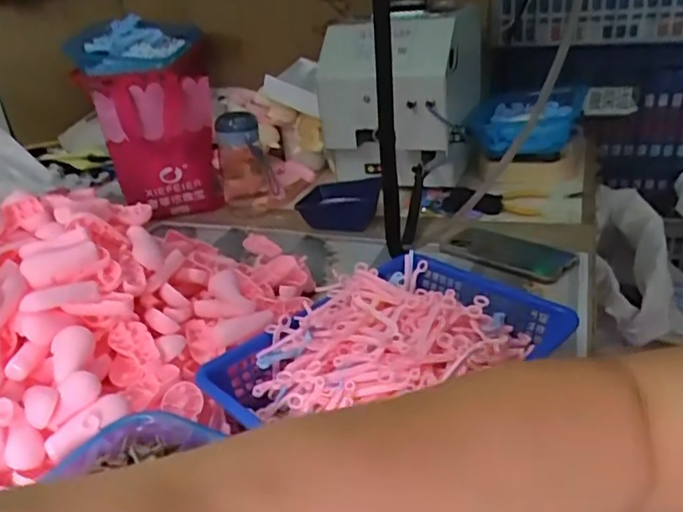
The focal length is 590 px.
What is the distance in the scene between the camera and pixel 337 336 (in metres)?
0.51

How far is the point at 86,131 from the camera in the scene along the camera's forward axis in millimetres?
1129

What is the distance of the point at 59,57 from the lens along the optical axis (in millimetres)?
1055

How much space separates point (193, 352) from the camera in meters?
0.56

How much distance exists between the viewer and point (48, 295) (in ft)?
1.64

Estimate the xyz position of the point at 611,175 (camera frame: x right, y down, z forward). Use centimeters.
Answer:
(60.6, -18.2, 131.9)

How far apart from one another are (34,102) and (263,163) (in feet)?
1.72

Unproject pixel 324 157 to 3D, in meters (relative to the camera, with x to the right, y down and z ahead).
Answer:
(-0.029, -0.173, 1.026)

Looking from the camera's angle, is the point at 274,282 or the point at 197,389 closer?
the point at 197,389

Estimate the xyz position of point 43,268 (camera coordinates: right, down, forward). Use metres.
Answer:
(-0.271, 0.011, 0.532)

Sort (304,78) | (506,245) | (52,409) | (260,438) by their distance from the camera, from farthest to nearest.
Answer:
1. (304,78)
2. (506,245)
3. (52,409)
4. (260,438)

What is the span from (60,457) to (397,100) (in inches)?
24.75

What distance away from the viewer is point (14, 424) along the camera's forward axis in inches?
17.43

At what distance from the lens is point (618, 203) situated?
47.17 inches

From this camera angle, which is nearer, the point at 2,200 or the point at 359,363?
the point at 359,363

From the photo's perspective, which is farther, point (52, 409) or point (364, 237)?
point (364, 237)

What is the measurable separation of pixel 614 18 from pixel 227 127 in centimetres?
78.3

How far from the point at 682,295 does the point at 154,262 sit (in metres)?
1.03

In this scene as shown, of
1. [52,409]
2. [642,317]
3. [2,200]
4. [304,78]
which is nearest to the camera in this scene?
[52,409]

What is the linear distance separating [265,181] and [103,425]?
23.68 inches

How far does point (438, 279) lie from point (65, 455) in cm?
38.6

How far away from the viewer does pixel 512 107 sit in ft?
3.39

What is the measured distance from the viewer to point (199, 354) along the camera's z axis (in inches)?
21.87
